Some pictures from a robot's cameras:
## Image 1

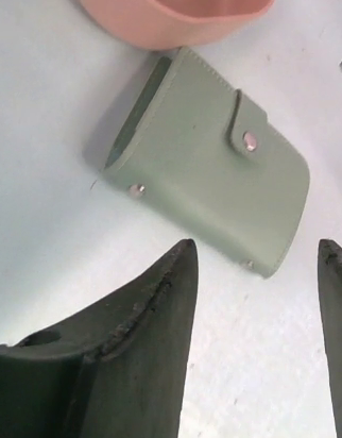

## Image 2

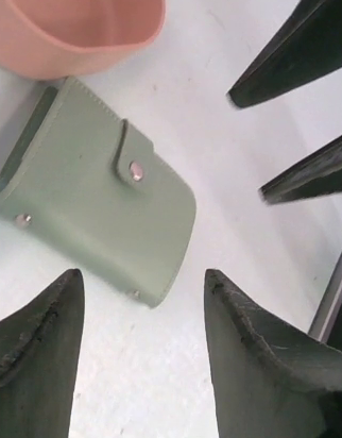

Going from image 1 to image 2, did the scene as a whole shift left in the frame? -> yes
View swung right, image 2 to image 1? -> no
